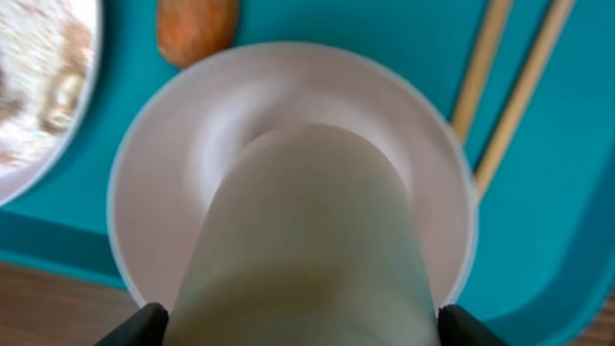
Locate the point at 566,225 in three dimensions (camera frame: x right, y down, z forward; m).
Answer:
(0.112, 0.023, 0.185)

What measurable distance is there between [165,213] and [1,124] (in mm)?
77

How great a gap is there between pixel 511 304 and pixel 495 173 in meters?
0.065

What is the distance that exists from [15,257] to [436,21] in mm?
208

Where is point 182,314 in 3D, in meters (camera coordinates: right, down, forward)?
(-0.024, 0.027, 0.080)

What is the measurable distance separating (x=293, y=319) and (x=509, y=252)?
15.0cm

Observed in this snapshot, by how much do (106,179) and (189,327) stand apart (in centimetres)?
12.9

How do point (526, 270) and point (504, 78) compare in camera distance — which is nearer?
point (504, 78)

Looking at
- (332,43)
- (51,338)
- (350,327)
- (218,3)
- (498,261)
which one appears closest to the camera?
(350,327)

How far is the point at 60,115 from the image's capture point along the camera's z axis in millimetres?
162

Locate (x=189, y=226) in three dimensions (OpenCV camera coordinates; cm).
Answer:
(-4.6, 2.1, 16.6)

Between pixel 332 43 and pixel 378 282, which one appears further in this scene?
pixel 332 43

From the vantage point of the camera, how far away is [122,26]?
0.166 m

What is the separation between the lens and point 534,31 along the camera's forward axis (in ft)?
0.539

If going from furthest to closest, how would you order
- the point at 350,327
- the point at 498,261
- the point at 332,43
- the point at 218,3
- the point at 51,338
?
the point at 51,338, the point at 498,261, the point at 332,43, the point at 218,3, the point at 350,327

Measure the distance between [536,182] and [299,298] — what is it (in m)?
0.146

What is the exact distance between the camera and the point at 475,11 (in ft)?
0.534

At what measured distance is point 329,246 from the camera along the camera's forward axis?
0.083m

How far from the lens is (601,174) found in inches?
6.96

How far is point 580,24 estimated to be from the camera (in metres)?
0.163

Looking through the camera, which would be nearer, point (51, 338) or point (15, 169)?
point (15, 169)

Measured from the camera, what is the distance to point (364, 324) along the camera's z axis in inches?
2.90

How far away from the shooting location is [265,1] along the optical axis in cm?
16.3
